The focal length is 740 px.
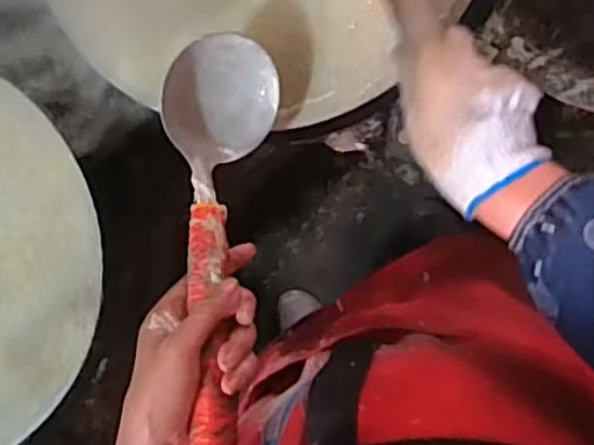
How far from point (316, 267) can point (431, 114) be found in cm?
98.6

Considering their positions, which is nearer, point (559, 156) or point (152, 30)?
point (152, 30)

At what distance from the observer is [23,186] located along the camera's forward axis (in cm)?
61.5

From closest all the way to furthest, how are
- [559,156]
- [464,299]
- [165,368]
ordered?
[165,368] → [464,299] → [559,156]

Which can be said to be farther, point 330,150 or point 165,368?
point 330,150

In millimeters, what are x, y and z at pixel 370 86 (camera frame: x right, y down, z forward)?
(59, -111, 604)

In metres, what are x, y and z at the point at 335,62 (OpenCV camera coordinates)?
(0.030, -0.130, 0.598)

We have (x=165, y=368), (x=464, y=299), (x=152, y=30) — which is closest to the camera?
(x=165, y=368)

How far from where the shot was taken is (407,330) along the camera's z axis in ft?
1.978

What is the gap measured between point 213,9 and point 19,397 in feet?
1.209

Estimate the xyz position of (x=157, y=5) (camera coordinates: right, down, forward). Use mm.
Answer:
(-116, -181, 597)

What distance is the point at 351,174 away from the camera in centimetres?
143.2

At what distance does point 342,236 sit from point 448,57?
3.118 ft

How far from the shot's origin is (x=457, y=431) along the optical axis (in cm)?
46.7

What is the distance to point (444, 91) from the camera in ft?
1.688

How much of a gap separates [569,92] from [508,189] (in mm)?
476

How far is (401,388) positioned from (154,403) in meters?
0.168

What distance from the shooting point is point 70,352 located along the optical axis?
24.31 inches

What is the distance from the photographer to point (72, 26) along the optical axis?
59.9cm

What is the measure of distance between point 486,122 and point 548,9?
1.033 ft

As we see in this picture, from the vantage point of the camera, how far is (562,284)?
0.476 metres

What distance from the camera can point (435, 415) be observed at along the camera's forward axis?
47.5 cm

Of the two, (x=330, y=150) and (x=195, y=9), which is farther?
(x=330, y=150)
